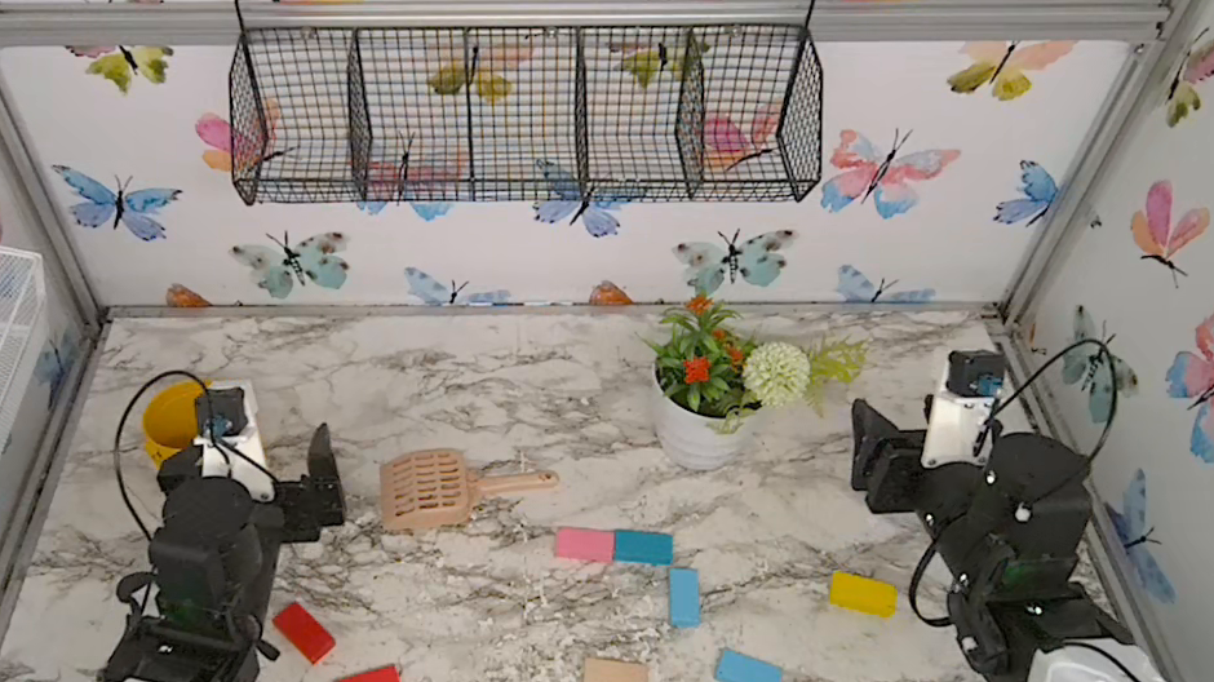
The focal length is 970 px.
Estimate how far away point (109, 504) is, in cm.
106.3
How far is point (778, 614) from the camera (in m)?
0.976
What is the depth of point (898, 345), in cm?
120.4
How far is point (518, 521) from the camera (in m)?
1.042
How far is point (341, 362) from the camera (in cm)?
117.9
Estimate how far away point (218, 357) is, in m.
1.192
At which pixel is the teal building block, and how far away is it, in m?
(757, 676), 0.919 m
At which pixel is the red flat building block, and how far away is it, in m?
(379, 680), 0.927 m
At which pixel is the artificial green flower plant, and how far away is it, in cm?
(705, 372), 96.7 cm
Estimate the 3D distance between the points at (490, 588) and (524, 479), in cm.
13.7
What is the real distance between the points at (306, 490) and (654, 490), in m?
0.457
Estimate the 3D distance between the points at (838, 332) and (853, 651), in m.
0.429
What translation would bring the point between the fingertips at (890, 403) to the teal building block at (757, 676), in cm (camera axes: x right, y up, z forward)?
-9.3, -25.7, 8.3
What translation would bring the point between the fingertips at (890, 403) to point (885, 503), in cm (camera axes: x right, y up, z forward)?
-3.0, -7.9, -6.6
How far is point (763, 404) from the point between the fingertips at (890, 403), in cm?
15.2
